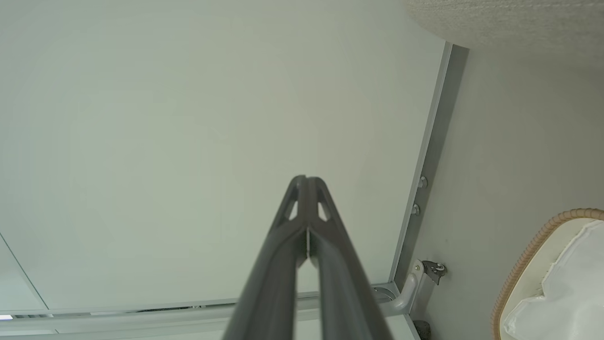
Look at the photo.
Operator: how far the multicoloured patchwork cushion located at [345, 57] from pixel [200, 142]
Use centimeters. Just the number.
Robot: no multicoloured patchwork cushion visible
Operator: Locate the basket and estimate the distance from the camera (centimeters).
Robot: [526, 253], 37.0 cm
